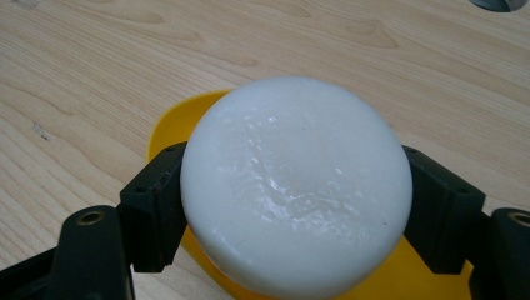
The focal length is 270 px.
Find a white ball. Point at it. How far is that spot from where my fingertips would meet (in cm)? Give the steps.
Where the fingertips would meet: at (286, 165), depth ≈ 11.2 cm
White ball: at (296, 181), depth ≈ 6.0 cm
Ahead = object depth − fingertip depth = 6.0 − 11.2 = -5.2 cm
Right of the fingertips ≈ -0.2 cm
Down from the fingertips ≈ 0.1 cm
Straight-line distance = √(ahead² + right² + down²) = √((-5.2)² + (-0.2)² + 0.1²) = 5.2 cm
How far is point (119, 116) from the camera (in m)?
0.177
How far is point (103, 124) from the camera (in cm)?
17.5
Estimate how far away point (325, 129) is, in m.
0.065
